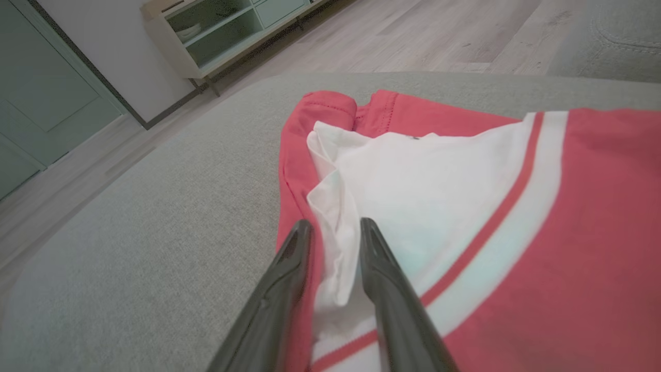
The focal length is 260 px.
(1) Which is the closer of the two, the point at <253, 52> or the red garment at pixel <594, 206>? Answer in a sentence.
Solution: From the camera's viewpoint, the closer of the point at <253, 52> and the red garment at pixel <594, 206> is the red garment at pixel <594, 206>.
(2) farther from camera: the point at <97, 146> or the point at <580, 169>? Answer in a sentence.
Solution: Between the point at <97, 146> and the point at <580, 169>, the object deeper in the scene is the point at <97, 146>.
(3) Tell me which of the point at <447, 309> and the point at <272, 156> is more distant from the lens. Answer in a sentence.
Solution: Of the point at <447, 309> and the point at <272, 156>, the more remote from the camera is the point at <272, 156>.
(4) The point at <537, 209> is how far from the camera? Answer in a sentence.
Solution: The z-distance from the camera to the point at <537, 209> is 9.0 cm.
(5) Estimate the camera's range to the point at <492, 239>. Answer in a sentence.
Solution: The distance from the camera to the point at <492, 239> is 9.0 cm.
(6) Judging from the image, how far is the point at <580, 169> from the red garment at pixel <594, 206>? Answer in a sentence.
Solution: Between the point at <580, 169> and the red garment at pixel <594, 206>, the distance is 1.8 cm.
